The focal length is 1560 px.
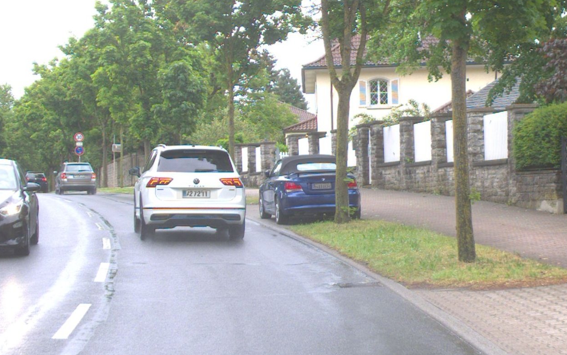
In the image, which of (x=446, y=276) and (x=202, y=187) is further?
(x=202, y=187)

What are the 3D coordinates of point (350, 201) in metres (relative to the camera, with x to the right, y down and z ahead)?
(1.25, 0.44, 29.11)

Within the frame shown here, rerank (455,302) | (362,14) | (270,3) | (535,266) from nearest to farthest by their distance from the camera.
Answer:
(455,302)
(535,266)
(362,14)
(270,3)

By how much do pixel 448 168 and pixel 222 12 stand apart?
8450 mm

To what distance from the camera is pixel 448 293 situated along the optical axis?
1638 cm

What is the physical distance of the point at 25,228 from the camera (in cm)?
2363

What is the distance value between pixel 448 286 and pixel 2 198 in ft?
29.5

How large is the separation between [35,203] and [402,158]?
2264 cm

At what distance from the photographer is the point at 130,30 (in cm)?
6526

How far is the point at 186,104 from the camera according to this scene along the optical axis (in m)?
56.0

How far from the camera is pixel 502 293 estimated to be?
16.0 m

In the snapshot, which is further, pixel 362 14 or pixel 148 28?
pixel 148 28

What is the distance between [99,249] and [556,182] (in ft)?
38.0

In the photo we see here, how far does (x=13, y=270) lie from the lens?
19.8m

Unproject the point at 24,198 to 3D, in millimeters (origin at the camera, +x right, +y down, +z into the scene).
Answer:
(-3948, 311, 23881)

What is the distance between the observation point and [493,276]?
16985 millimetres

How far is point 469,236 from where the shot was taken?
23.2m

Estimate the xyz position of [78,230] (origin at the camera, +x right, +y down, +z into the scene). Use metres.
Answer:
(-3.71, 0.95, 28.31)

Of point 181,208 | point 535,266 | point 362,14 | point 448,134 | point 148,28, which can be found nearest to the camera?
point 535,266

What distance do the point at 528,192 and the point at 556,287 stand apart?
1780 centimetres

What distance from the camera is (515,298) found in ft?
50.5

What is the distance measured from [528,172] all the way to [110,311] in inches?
791

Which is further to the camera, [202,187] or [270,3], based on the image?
[270,3]
